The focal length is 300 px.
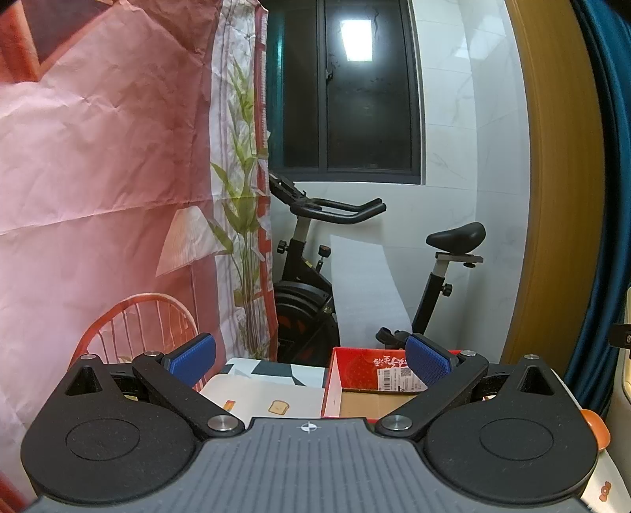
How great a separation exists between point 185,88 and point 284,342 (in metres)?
1.070

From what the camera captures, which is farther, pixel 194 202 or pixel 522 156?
pixel 522 156

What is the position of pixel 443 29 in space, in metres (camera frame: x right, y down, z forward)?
(0.688, -1.225, 1.040)

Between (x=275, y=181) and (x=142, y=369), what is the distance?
43.63 inches

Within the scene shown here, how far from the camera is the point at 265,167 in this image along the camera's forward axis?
3.166ft

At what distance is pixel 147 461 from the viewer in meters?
0.041

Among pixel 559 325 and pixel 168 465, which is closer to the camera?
pixel 168 465

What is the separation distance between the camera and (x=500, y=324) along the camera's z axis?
36.61 inches

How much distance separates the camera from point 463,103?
113.7cm

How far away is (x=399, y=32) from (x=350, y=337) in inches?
63.91

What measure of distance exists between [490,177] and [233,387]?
1250 mm

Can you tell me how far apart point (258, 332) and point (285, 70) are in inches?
57.01

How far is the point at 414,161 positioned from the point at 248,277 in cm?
104.2

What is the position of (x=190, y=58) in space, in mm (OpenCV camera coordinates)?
(-259, -446, 479)

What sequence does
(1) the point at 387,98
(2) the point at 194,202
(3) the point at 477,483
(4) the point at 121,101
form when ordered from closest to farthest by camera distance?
(3) the point at 477,483, (4) the point at 121,101, (2) the point at 194,202, (1) the point at 387,98

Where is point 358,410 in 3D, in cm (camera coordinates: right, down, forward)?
(10.6, 32.2, 59.6)

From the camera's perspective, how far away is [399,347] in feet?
3.259

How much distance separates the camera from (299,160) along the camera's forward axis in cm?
154.0

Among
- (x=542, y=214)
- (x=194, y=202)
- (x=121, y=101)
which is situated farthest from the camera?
(x=542, y=214)

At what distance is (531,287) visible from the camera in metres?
0.730

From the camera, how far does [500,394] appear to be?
0.061 m

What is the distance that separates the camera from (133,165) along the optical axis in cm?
39.9
